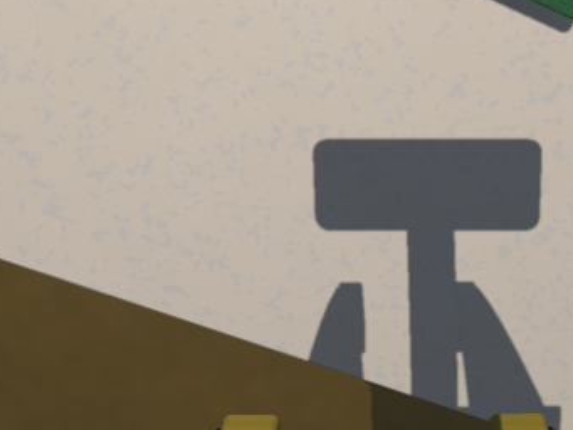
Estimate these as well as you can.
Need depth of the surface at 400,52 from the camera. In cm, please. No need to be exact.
36 cm

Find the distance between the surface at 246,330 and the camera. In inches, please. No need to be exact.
17 in

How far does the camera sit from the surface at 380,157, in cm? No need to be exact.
38 cm

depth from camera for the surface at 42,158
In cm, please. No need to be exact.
40 cm

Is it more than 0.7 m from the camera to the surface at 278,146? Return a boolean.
false

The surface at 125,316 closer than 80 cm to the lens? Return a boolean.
false

